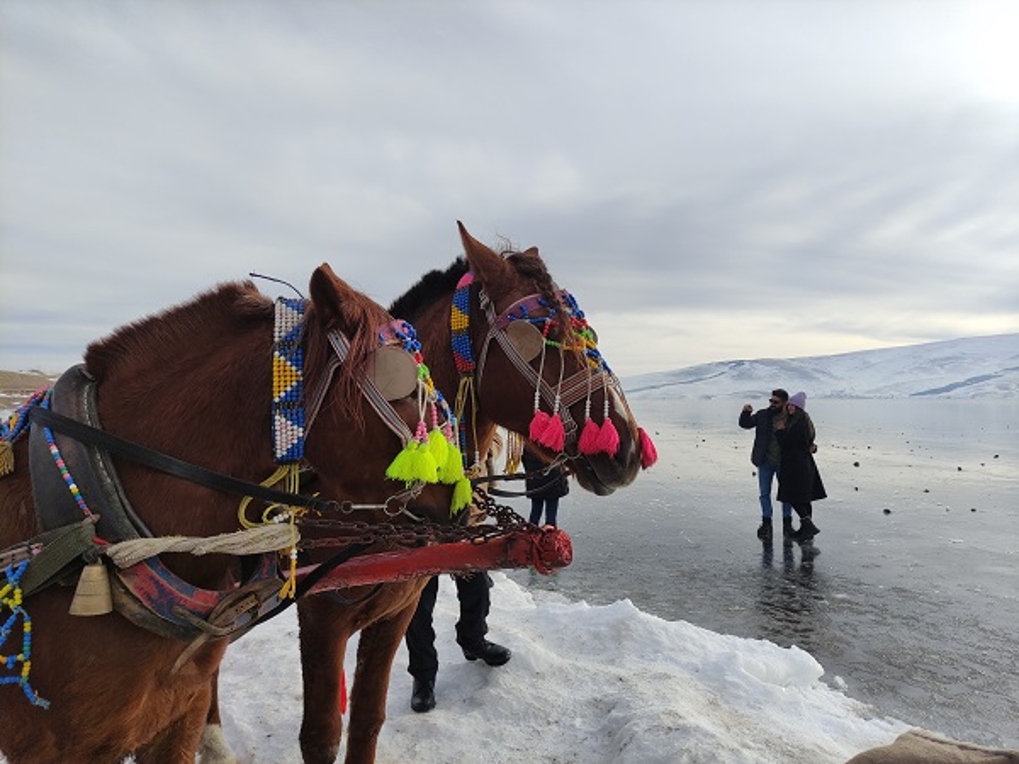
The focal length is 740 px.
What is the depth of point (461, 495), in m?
1.537
